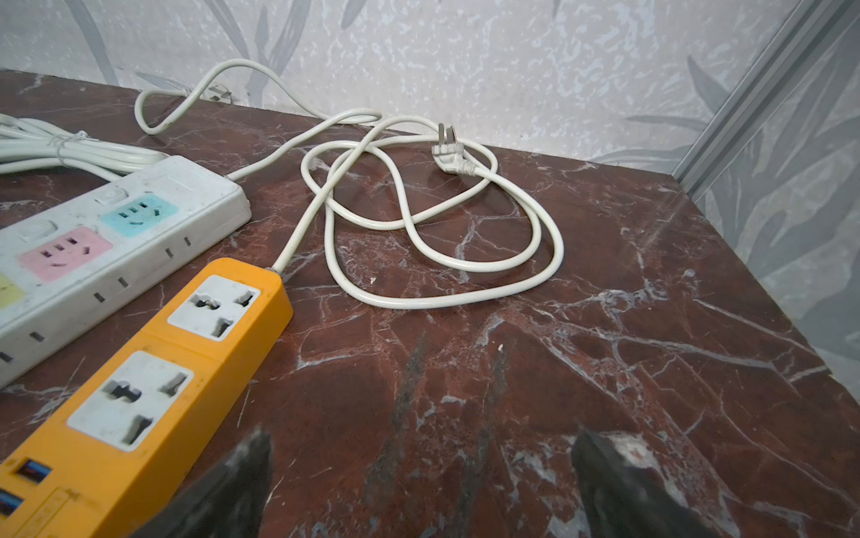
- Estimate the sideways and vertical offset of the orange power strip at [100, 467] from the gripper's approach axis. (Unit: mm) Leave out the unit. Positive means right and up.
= (-128, -34)
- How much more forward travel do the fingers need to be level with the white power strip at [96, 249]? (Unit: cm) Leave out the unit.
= 11.1
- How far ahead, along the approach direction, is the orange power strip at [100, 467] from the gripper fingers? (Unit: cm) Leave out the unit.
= 1.6
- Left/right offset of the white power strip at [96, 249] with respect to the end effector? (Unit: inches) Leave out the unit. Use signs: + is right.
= -7.6
